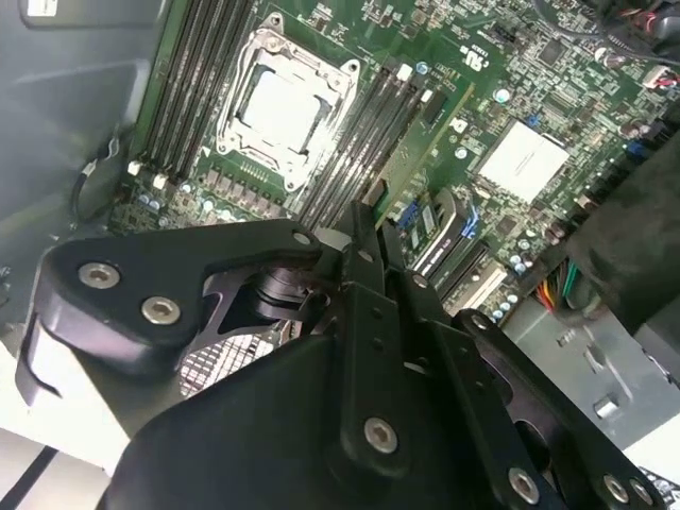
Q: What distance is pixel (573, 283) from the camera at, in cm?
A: ~29.0 cm
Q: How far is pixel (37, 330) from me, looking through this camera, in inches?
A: ~2.7 in
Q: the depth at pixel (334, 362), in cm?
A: ~8.0 cm
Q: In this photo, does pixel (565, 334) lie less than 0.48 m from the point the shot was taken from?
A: yes
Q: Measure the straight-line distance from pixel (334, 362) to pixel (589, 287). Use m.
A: ~0.247 m
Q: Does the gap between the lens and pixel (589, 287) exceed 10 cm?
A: yes
